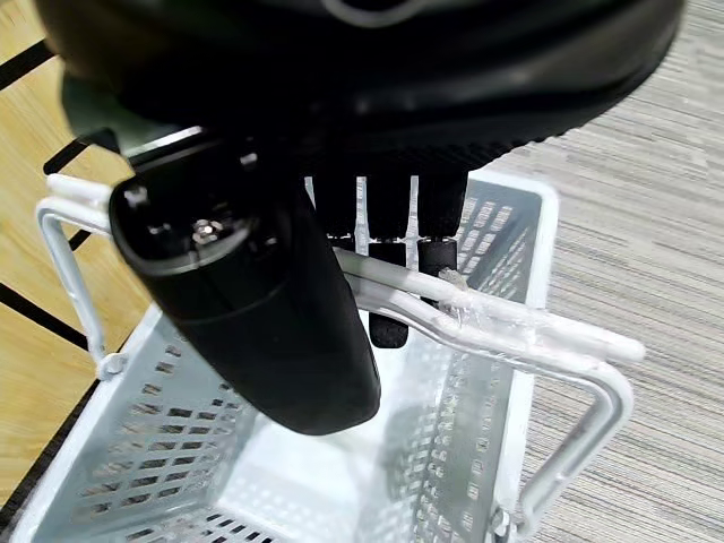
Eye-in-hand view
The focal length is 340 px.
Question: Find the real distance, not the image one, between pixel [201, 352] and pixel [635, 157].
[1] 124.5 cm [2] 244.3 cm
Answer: 1

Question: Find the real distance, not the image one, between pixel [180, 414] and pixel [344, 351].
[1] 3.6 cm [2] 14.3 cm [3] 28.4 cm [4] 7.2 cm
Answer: 3

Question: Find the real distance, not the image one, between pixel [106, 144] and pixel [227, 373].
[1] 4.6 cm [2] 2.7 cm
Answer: 1

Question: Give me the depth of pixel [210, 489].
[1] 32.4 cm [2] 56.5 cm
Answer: 1

